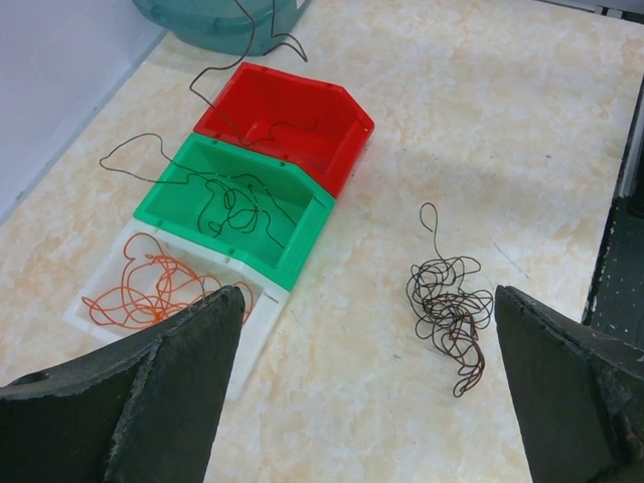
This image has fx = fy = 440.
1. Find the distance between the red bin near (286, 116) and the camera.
approx. 596 mm
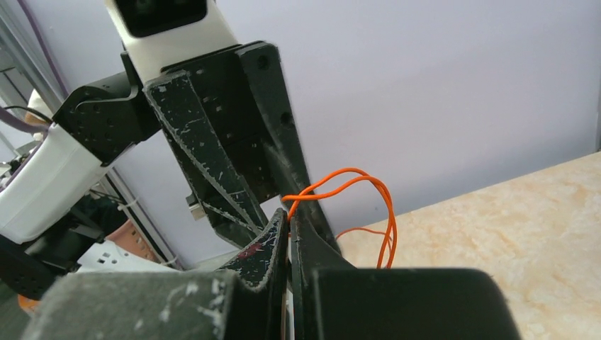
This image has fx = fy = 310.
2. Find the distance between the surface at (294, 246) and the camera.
approx. 96 mm
